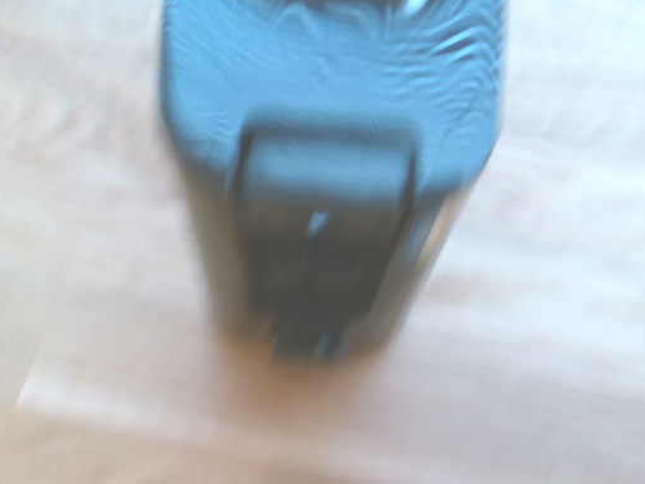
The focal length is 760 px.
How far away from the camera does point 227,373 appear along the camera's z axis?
0.32 m

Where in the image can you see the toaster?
(330, 159)

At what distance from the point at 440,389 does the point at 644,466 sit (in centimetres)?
9.0

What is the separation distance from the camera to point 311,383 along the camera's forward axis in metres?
0.32

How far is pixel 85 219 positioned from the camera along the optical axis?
0.33 metres

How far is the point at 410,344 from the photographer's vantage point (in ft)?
1.06

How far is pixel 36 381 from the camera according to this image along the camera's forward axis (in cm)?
31.0

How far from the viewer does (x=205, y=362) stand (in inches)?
12.43

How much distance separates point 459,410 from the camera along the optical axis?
31.6 cm

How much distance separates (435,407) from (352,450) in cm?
3.9

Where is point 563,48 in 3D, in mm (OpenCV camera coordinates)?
(116, -93, 370)

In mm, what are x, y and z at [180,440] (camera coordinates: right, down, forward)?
(-56, 79, 306)

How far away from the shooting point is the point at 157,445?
0.30 metres

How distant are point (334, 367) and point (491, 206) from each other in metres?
0.10
